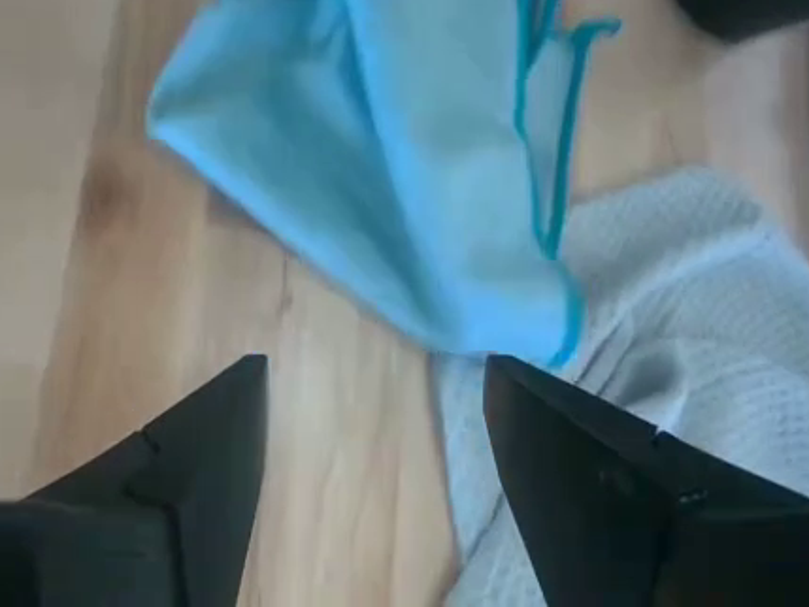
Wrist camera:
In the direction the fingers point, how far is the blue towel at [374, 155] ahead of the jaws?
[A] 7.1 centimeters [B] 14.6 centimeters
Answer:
[B]
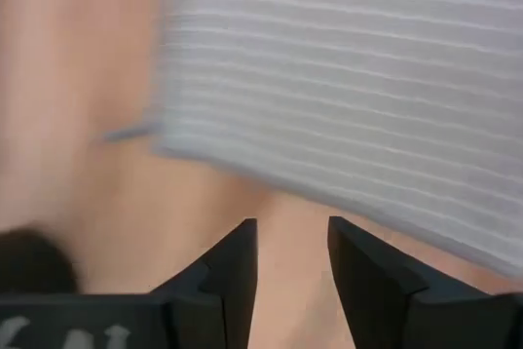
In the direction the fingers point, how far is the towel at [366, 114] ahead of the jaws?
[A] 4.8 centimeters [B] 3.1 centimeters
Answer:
[A]
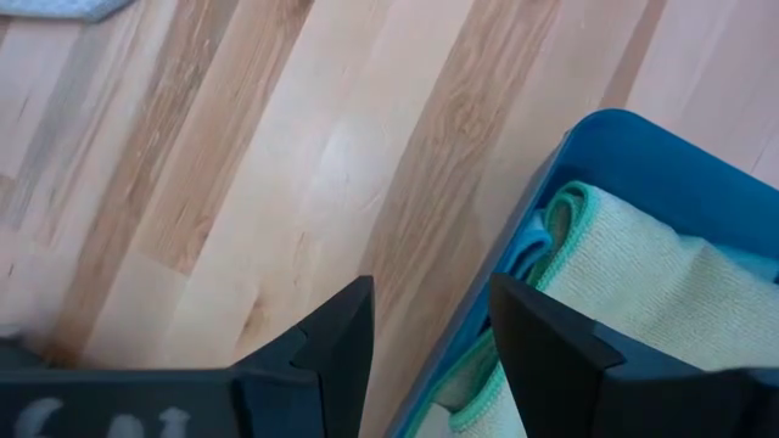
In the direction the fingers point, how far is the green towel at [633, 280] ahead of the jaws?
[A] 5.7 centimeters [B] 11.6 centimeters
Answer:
[A]
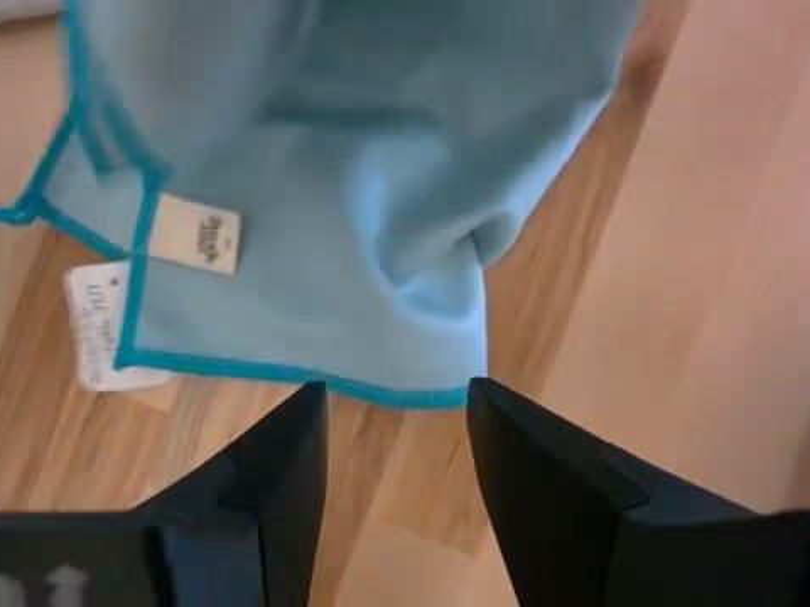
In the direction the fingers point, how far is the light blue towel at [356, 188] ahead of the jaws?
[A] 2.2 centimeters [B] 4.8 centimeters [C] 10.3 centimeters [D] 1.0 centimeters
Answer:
[C]
